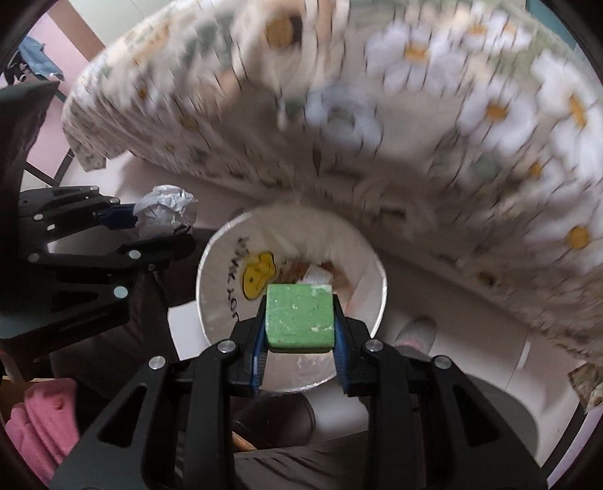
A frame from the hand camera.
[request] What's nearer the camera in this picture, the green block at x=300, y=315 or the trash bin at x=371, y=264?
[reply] green block
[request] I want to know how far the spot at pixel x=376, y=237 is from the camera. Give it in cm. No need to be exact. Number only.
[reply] 32
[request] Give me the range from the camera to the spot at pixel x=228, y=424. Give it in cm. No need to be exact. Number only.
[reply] 5
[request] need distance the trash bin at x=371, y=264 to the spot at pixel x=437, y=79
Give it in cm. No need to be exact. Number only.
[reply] 23
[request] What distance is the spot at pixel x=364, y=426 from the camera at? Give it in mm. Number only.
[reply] 435
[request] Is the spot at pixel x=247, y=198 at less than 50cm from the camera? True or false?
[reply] false
